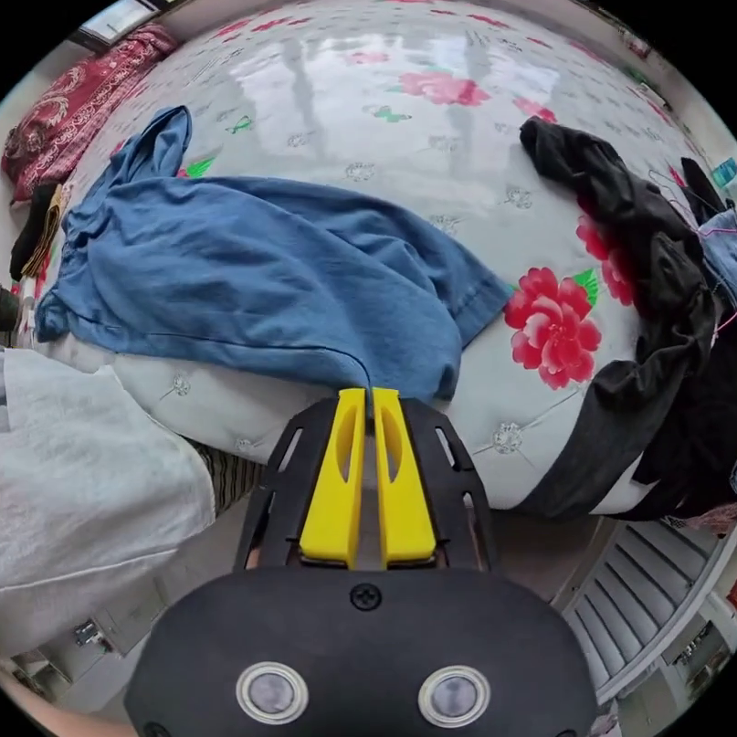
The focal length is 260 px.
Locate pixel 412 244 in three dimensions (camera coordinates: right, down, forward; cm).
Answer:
(3.6, -10.1, 19.4)

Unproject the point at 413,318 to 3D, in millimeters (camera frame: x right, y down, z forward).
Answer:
(31, -34, 172)

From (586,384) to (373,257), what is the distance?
209 mm

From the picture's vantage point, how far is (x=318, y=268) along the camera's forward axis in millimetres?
188

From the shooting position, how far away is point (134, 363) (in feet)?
0.724

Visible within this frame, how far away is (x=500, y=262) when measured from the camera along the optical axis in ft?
0.624

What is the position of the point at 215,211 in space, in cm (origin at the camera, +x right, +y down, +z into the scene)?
(-14.4, -15.7, 19.6)

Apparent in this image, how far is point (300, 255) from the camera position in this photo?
0.192 meters

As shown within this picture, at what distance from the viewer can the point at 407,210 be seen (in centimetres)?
19.2

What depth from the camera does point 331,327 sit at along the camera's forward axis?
0.173 m

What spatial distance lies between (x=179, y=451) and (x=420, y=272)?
27.9 cm

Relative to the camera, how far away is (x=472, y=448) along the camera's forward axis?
0.184 m

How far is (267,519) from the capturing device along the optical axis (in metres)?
0.061

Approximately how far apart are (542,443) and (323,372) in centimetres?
18.3

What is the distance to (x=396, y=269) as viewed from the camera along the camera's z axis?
18.5 cm

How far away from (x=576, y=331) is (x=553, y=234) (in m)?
0.093

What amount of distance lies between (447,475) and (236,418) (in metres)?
0.193

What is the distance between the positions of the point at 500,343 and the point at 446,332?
53 millimetres
